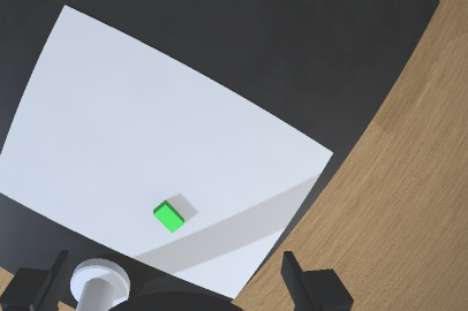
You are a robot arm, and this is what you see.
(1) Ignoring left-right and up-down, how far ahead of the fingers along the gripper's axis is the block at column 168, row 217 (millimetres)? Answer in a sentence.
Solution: In the pointing direction, the distance still to close between the jaws and the block at column 168, row 217 is 276 millimetres.
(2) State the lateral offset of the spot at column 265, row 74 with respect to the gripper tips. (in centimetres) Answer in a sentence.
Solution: Laterally, the spot at column 265, row 74 lies away from the gripper tips by 11.4 centimetres to the right.
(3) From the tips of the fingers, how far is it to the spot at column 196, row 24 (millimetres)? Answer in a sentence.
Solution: The distance separating the spot at column 196, row 24 from the fingertips is 328 millimetres.
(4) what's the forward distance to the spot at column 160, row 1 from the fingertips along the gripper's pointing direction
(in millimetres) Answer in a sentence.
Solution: The approach-axis offset between the TCP and the spot at column 160, row 1 is 295 millimetres.
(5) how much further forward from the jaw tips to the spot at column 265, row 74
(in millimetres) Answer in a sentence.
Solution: Depth-wise, along the approach, the spot at column 265, row 74 lies in front of the fingers by 300 millimetres.
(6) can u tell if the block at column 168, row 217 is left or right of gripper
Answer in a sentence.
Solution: To reach the block at column 168, row 217, the hand has to go left.
